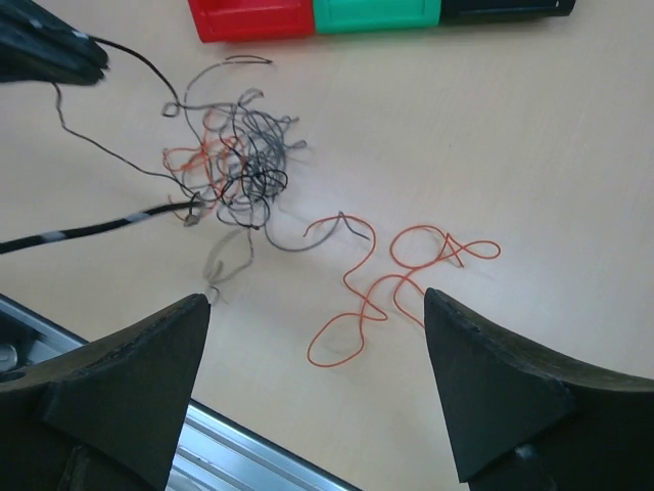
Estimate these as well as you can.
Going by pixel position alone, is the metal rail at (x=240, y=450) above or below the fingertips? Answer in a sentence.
In the picture, the metal rail at (x=240, y=450) is below the fingertips.
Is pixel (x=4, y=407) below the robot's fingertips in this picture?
Yes.
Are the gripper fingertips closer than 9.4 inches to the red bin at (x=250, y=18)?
no
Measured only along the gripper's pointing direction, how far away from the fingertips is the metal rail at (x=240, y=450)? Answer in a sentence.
Moving straight along its axis, the tool tip reaches the level of the metal rail at (x=240, y=450) after 0.7 inches.
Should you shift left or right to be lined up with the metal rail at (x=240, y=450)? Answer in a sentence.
From the hand's current position, the metal rail at (x=240, y=450) is to the left.
